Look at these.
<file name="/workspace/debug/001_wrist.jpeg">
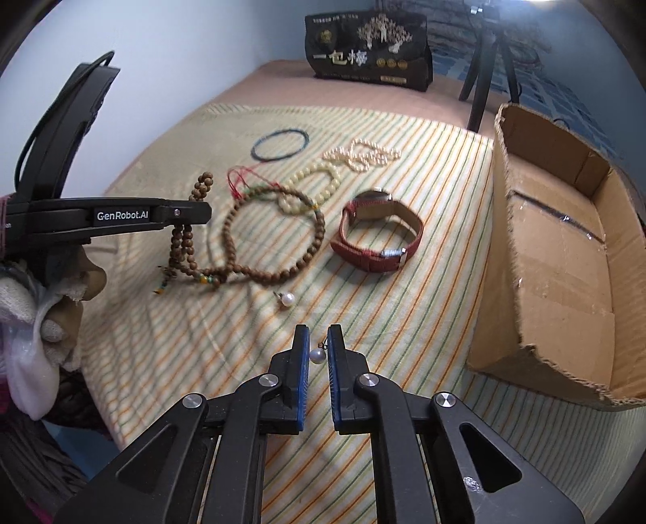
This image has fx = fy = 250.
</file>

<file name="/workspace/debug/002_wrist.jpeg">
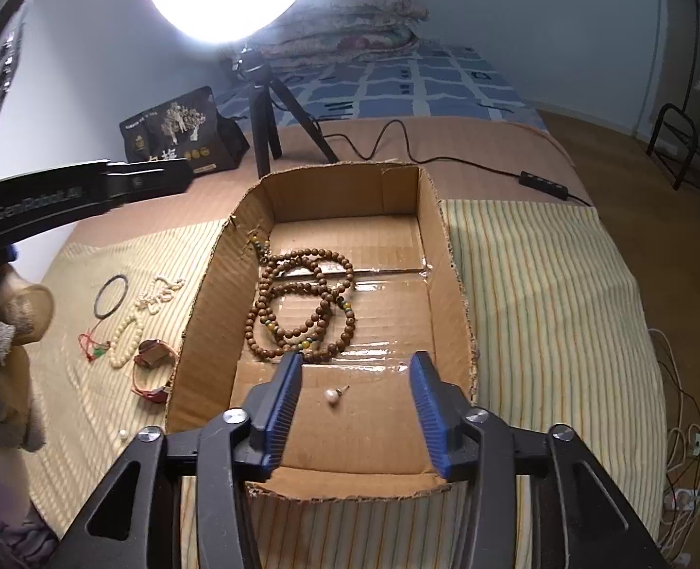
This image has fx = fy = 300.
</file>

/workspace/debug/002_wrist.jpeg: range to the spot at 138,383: 227 mm
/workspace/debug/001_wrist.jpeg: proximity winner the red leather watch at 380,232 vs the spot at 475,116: the red leather watch at 380,232
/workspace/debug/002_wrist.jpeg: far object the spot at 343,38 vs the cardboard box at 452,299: the spot at 343,38
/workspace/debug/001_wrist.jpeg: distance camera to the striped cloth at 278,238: 192 mm
